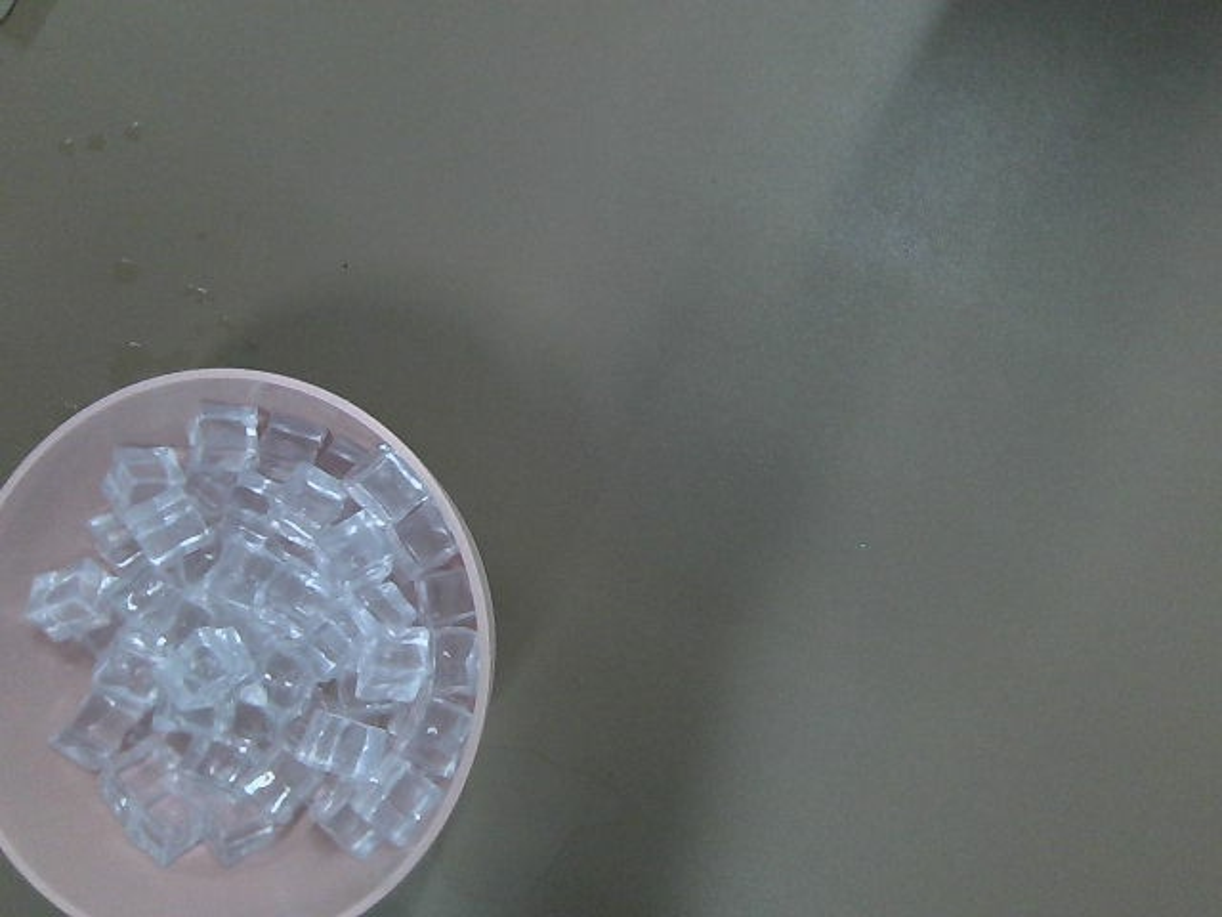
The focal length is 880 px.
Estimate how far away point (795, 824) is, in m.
0.36
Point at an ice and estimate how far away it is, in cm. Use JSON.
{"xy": [384, 486], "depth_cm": 31.7}
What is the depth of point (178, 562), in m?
0.34
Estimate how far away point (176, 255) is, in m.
0.42
